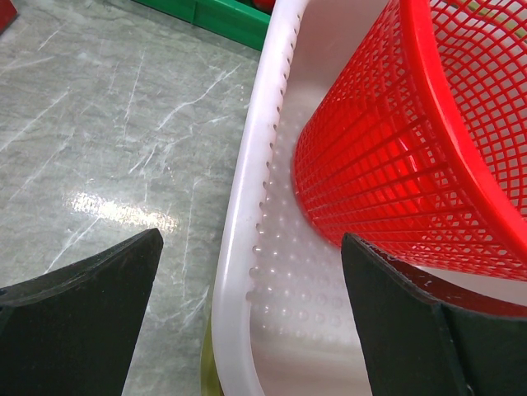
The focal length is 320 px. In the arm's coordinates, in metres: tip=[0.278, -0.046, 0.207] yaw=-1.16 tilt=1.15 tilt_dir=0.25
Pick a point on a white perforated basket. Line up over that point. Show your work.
White perforated basket: pixel (248, 248)
Going straight down, the gripper lands at: (244, 240)
Error right in the picture: about 0.002 m
Error up in the picture: about -0.004 m
Picture right, in the arm's axes = (cos(yaw), sin(yaw)) = (cos(-1.16), sin(-1.16)) = (0.399, -0.917)
Picture up, in the arm's axes = (-sin(yaw), cos(yaw)) = (0.917, 0.399)
Move = error right * picture right + error up * picture up = 0.002 * (0.399, -0.917) + (-0.004) * (0.917, 0.399) = (-0.003, -0.003) m
Goal = tip + move = (0.278, -0.046) + (-0.003, -0.003) = (0.275, -0.049) m
Length of the move = sqrt((-0.003)^2 + (-0.003)^2) = 0.004 m
Lined up to begin with (within 0.02 m)? 0.004 < 0.02, so yes
